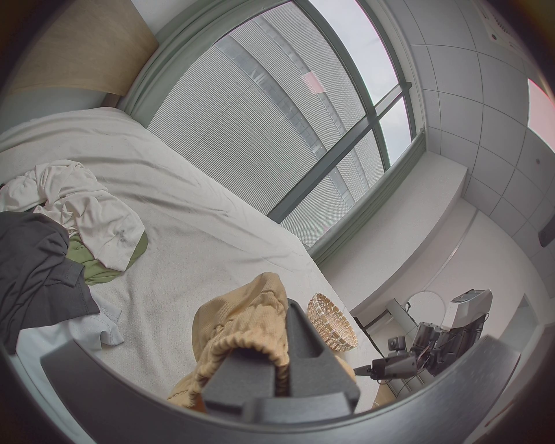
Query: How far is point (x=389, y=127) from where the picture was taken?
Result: The distance from the camera to point (x=389, y=127) is 1.39 m.
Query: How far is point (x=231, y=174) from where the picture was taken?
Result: The distance from the camera to point (x=231, y=174) is 1.18 m.
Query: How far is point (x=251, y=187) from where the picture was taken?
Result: The distance from the camera to point (x=251, y=187) is 1.33 m.
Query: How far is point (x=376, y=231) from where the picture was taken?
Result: The distance from the camera to point (x=376, y=231) is 1.82 m.
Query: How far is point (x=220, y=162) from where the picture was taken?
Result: The distance from the camera to point (x=220, y=162) is 1.09 m.
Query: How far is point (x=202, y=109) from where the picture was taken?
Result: The distance from the camera to point (x=202, y=109) is 0.83 m.
